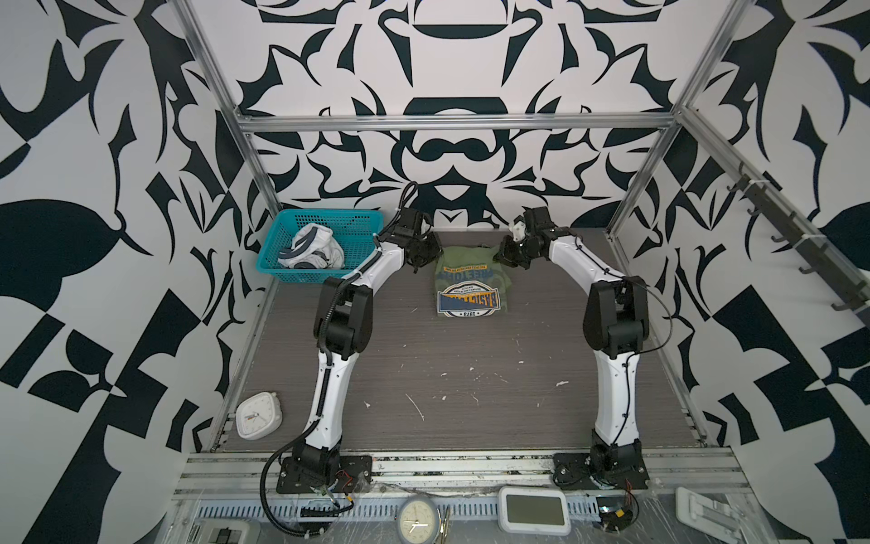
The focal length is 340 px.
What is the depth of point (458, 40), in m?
0.81
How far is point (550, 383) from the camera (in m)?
0.89
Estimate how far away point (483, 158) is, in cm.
106.5
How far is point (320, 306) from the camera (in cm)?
62.4
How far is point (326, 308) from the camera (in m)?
0.62
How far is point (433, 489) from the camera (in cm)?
74.2
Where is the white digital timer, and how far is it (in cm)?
(521, 511), 67.3 cm
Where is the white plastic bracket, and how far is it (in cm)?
(696, 511), 68.8 cm
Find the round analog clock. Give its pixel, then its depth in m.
(418, 516), 0.669 m
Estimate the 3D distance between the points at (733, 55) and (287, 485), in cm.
139.2
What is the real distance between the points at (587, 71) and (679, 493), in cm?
98.8
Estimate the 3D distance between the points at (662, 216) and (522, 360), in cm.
60.0
